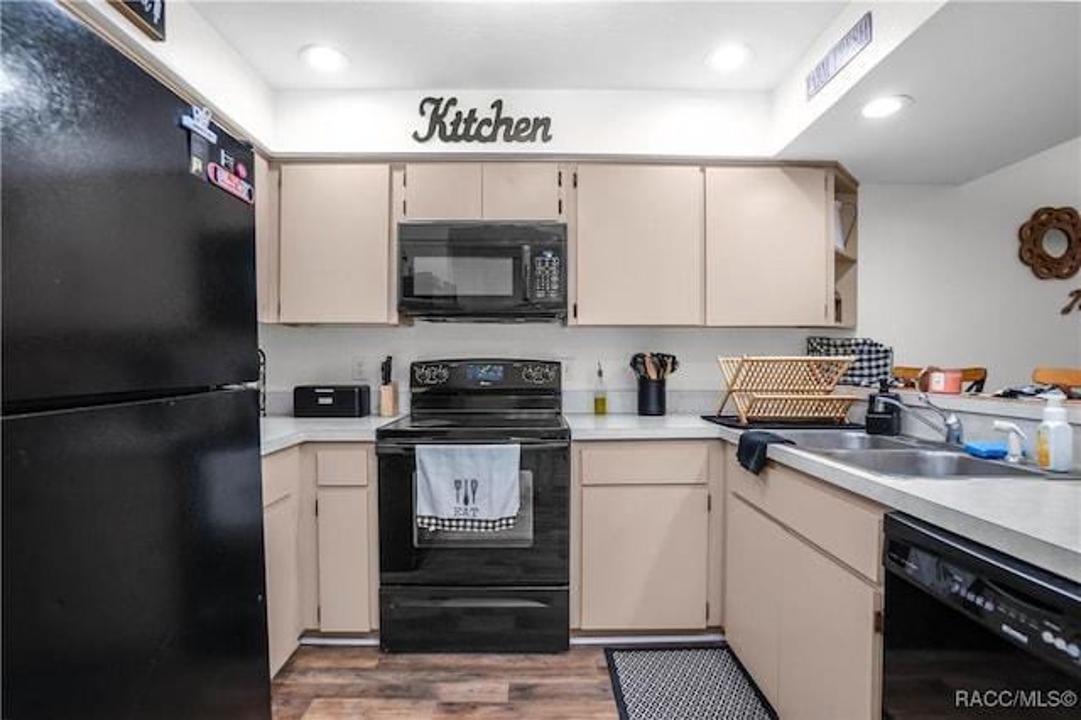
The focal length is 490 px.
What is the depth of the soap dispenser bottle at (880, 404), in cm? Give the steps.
Endpoints: (883, 380), (883, 435)
Real size ~ 20.0 cm
Size in pixels = 435 - 380 = 55 px
Depth = focal length * real size / size in pixels = 490 * 20.0 / 55 = 178.2 cm
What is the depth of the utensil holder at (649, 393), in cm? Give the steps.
Endpoints: (648, 377), (648, 416)
Real size ~ 18.9 cm
Size in pixels = 416 - 377 = 39 px
Depth = focal length * real size / size in pixels = 490 * 18.9 / 39 = 237.5 cm
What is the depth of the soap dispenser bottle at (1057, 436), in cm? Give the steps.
Endpoints: (1055, 391), (1054, 471)
Real size ~ 19.9 cm
Size in pixels = sqrt((1055 - 1054)**2 + (471 - 391)**2) = 80 px
Depth = focal length * real size / size in pixels = 490 * 19.9 / 80 = 121.9 cm
